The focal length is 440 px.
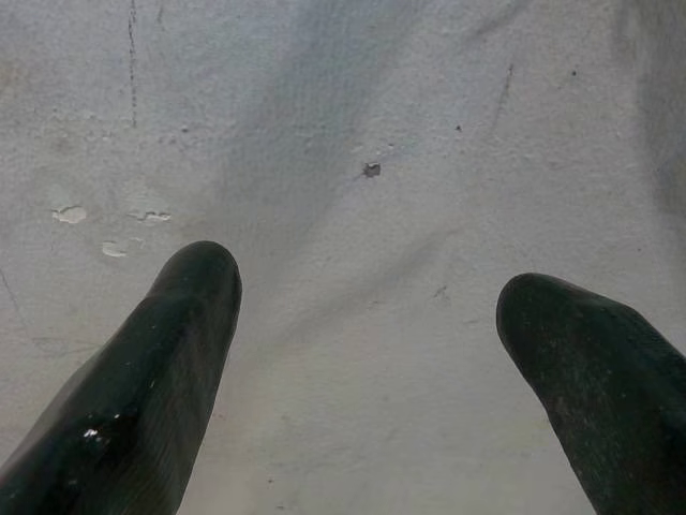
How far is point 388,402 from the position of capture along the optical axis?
29.6cm

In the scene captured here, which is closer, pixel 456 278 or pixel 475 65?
pixel 475 65

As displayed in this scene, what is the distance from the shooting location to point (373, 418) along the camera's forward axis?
305mm

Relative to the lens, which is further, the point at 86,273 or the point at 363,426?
the point at 363,426

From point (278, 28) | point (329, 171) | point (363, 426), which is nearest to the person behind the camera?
point (278, 28)

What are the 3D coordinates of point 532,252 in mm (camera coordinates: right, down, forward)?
(100, -1, 232)

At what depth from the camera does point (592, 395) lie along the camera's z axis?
73 millimetres

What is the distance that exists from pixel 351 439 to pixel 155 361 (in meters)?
0.28

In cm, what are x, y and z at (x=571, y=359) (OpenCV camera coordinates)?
(4.1, 1.9, 7.8)

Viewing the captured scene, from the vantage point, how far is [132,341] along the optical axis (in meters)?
0.06

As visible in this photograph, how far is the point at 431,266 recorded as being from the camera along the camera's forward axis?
0.24 m

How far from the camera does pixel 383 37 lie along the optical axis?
0.584ft

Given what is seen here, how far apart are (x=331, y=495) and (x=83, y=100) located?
1.068 feet

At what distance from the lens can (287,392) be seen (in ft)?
0.94

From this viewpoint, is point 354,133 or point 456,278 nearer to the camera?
point 354,133

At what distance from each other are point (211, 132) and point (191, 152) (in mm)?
14

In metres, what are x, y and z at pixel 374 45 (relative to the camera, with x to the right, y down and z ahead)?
(0.012, -0.087, 0.180)

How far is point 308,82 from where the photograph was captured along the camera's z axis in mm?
186

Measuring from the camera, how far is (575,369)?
0.08 m

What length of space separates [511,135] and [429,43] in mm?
56

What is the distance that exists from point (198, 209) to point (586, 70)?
0.19 metres

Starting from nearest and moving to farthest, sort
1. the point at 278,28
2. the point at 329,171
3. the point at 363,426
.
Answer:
the point at 278,28, the point at 329,171, the point at 363,426

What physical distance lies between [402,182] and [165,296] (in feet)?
0.50
